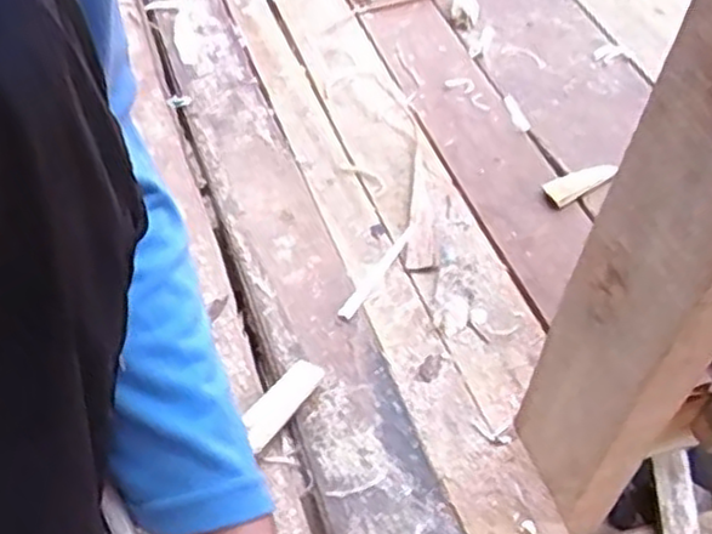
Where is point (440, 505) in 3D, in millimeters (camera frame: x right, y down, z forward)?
(60, 169, 587)

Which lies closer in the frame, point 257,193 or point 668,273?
point 668,273

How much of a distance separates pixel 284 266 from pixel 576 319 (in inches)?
11.65

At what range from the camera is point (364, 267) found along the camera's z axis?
0.757 metres

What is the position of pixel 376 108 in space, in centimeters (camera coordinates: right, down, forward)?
(2.2, -17.0, 92.2)

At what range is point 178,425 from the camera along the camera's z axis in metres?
0.354

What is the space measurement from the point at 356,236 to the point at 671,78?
15.98 inches

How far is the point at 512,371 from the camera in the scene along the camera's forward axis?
683 mm

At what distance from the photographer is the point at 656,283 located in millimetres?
446

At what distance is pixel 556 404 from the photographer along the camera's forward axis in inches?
22.55

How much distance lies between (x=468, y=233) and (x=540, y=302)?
103 mm

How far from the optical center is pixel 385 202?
0.820m

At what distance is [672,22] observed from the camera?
3.865 feet

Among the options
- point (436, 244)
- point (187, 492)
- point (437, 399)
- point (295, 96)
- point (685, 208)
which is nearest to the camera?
point (187, 492)

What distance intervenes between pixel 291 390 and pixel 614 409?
0.811ft

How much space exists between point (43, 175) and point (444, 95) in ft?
2.692

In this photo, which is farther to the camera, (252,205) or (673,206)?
(252,205)

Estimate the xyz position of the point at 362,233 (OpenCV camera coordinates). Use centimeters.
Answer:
(0.6, -3.1, 79.0)

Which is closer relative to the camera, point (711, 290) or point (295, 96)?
point (711, 290)

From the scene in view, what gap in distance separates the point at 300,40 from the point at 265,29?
0.155ft

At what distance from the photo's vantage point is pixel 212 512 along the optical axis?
13.82 inches

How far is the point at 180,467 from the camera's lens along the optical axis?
1.158 feet

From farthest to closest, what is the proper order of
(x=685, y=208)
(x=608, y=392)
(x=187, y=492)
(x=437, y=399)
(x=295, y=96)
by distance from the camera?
(x=295, y=96) → (x=437, y=399) → (x=608, y=392) → (x=685, y=208) → (x=187, y=492)
